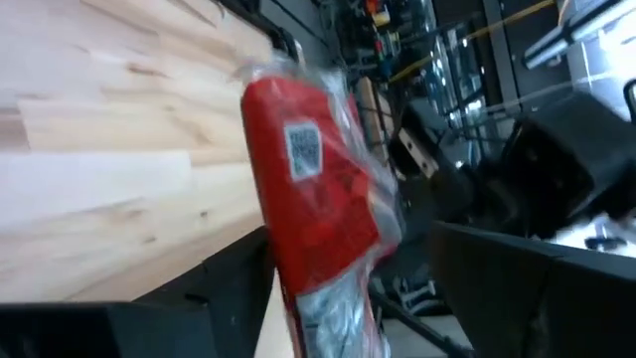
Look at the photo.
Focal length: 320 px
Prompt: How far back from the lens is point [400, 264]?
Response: 19.6 centimeters

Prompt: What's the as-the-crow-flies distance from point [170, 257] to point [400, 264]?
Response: 24.3 centimeters

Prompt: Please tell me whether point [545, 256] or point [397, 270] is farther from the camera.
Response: point [397, 270]

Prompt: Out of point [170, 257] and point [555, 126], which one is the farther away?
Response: point [170, 257]

